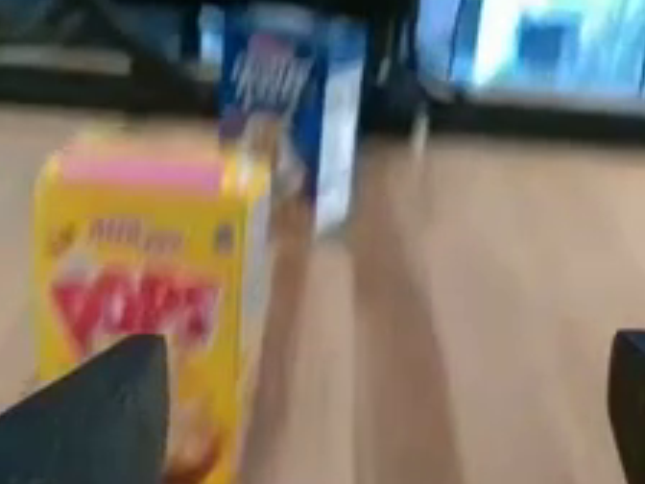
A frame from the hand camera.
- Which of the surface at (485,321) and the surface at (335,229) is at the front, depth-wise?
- the surface at (485,321)
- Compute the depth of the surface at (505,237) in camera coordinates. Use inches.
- 23.3 inches
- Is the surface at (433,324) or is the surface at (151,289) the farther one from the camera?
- the surface at (433,324)
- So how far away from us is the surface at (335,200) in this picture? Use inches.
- 22.4 inches
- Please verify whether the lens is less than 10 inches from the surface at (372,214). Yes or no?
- no
